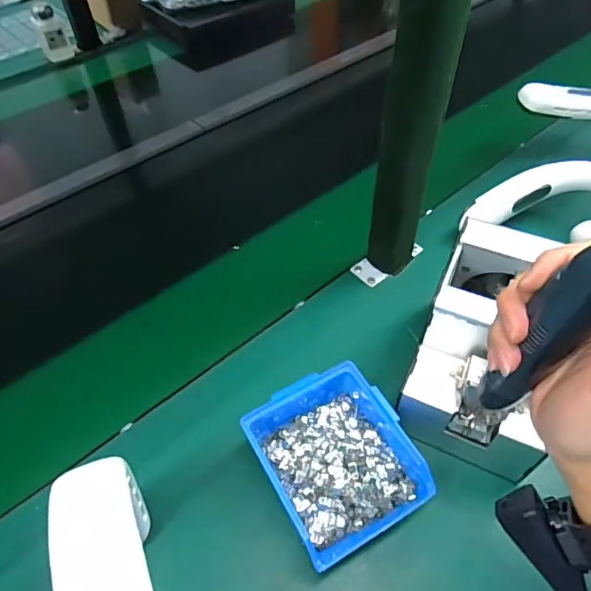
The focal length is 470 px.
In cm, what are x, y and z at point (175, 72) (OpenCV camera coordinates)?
(-35.1, -65.3, 136.1)

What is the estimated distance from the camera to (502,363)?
300 millimetres

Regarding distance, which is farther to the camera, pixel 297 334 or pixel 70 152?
pixel 70 152

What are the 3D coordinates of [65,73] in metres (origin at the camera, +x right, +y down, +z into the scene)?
(-0.541, -0.523, 1.093)

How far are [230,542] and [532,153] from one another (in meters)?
0.794

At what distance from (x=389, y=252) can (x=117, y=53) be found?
969 millimetres

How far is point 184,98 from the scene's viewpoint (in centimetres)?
142.8

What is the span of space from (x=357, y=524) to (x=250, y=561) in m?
0.099

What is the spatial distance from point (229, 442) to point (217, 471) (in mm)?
29

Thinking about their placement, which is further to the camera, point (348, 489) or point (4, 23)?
point (4, 23)

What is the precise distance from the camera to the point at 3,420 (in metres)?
0.554

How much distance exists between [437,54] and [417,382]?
29.4 centimetres

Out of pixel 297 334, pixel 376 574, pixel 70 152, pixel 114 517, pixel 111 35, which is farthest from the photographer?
pixel 70 152

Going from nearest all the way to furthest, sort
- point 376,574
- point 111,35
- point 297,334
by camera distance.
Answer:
point 376,574 < point 297,334 < point 111,35

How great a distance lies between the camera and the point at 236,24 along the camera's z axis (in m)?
1.174

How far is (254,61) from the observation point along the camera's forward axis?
1.568 meters

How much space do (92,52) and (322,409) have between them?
3.519 ft

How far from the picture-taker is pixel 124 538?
0.821 feet

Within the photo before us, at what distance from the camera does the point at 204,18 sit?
1129 millimetres

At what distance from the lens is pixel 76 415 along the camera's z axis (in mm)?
592

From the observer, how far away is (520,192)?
0.621 metres

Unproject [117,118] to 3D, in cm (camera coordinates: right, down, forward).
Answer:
(-47.4, -47.2, 124.3)

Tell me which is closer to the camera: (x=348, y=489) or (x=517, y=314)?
(x=517, y=314)
